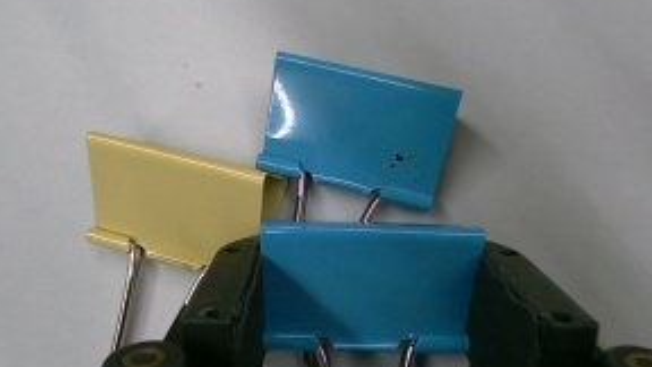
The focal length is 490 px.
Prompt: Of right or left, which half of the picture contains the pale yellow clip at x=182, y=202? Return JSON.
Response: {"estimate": "left"}

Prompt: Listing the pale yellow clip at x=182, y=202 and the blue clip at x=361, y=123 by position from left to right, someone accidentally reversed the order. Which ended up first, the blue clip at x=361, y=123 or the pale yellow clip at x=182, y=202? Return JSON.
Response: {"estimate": "the blue clip"}

